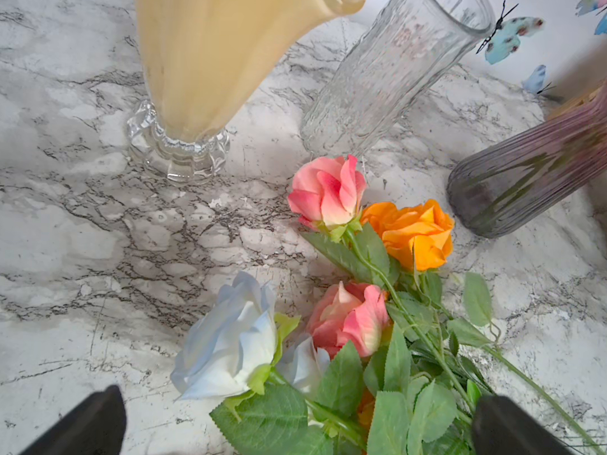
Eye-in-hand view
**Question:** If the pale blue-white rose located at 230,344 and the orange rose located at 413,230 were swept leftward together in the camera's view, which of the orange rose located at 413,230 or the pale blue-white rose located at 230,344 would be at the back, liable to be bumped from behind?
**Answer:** The orange rose.

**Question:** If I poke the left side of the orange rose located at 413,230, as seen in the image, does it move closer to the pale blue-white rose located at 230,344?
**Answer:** No.

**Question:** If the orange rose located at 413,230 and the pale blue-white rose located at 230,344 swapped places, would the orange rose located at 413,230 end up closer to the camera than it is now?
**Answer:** Yes.

